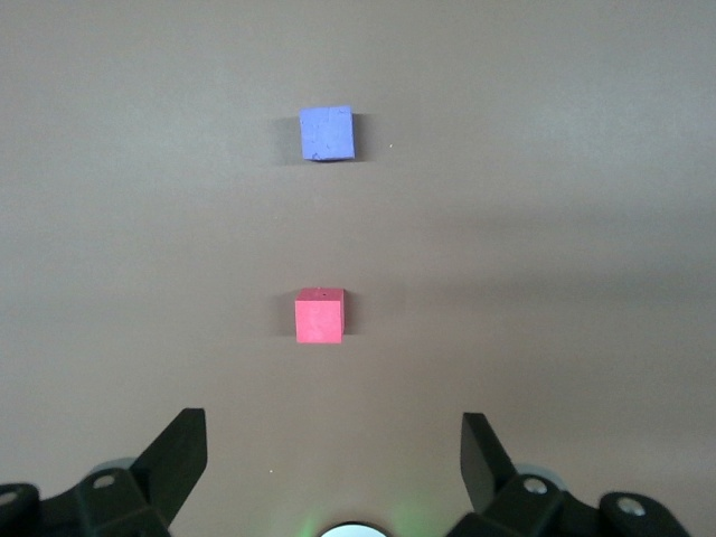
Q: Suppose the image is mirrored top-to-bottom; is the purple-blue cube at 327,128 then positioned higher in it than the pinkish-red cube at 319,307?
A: no
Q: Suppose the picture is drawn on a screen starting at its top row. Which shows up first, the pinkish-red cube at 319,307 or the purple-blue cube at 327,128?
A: the purple-blue cube
